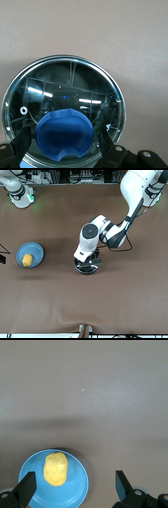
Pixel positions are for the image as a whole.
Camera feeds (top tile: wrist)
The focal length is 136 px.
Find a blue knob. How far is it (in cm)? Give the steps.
Pixel: (64, 134)
Endpoints: (35, 139), (93, 129)
Size in the image = √((93 - 35)² + (139 - 129)²) = 59 px
Real size ≈ 6.2 cm
Distance = focal length · real size / size in the image = 136 · 6.2 / 59 = 14.3 cm
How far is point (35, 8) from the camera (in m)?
0.243
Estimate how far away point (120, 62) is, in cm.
26.4
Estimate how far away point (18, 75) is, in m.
0.178
